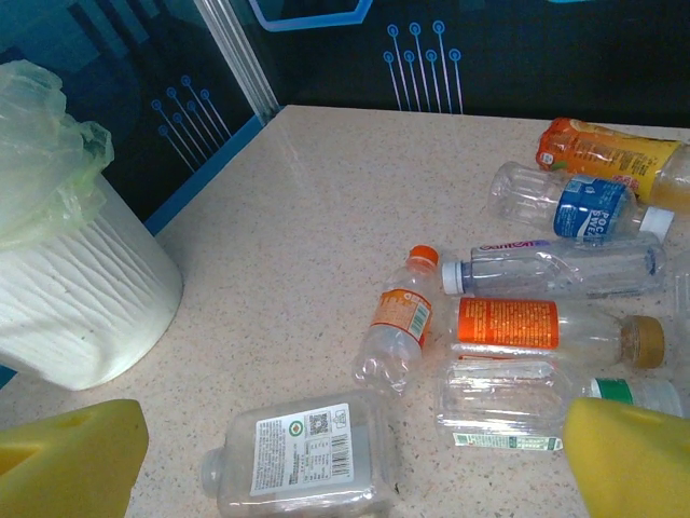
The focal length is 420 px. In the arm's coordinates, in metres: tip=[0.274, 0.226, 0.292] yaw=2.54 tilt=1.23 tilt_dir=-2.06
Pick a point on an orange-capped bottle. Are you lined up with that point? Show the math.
Orange-capped bottle: at (397, 324)
Where the gripper would land if lowered straight down: below the picture
Gap right in the picture ≈ -0.026 m
Gap up in the picture ≈ 0.175 m
Picture right, in the arm's axes = (cos(yaw), sin(yaw)) = (cos(2.54), sin(2.54)) = (-0.824, 0.566)
Picture up, in the arm's axes = (-sin(yaw), cos(yaw)) = (-0.566, -0.824)
Move = gap right * picture right + gap up * picture up = -0.026 * (-0.824, 0.566) + 0.175 * (-0.566, -0.824) = (-0.078, -0.159) m
Target = tip + move = (0.274, 0.226) + (-0.078, -0.159) = (0.196, 0.067) m
Distance to move = sqrt((-0.078)^2 + (-0.159)^2) = 0.177 m
Lined up (within 0.02 m)? 0.177 >= 0.02, so no
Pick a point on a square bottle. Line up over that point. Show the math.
Square bottle: at (302, 459)
Where the gripper would land if lowered straight down: below the picture
Gap right in the picture ≈ -0.113 m
Gap up in the picture ≈ 0.076 m
Picture right, in the arm's axes = (cos(yaw), sin(yaw)) = (cos(2.54), sin(2.54)) = (-0.824, 0.566)
Picture up, in the arm's axes = (-sin(yaw), cos(yaw)) = (-0.566, -0.824)
Move = gap right * picture right + gap up * picture up = -0.113 * (-0.824, 0.566) + 0.076 * (-0.566, -0.824) = (0.050, -0.127) m
Target = tip + move = (0.274, 0.226) + (0.050, -0.127) = (0.324, 0.099) m
Distance to move = sqrt(0.050^2 + (-0.127)^2) = 0.136 m
Lined up already (within 0.02 m)? 0.136 >= 0.02, so no
